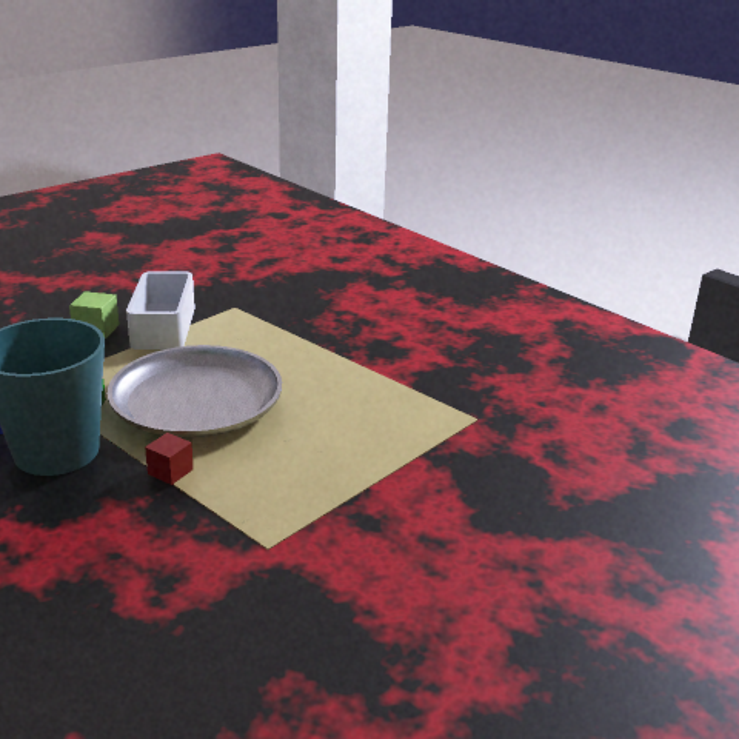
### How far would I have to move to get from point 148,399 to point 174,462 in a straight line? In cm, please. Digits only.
11.1

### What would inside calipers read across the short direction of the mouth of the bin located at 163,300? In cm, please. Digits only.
4.0

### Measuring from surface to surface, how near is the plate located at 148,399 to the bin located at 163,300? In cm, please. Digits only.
2.6

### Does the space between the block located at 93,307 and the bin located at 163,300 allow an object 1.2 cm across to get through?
Yep

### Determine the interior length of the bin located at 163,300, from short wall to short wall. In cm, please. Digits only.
8.6

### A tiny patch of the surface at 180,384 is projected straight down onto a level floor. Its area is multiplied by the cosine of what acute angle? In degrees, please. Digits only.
0

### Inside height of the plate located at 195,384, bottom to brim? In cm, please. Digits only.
1.2

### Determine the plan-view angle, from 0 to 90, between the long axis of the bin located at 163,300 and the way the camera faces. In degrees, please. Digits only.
3

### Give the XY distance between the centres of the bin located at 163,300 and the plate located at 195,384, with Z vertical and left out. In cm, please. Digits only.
14.3

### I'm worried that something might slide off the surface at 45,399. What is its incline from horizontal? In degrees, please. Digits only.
81

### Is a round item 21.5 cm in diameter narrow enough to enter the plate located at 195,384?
Nope

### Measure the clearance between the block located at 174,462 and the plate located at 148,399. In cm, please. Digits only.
1.3

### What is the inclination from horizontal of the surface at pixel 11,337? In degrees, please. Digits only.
81

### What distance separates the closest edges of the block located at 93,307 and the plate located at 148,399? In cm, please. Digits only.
7.7

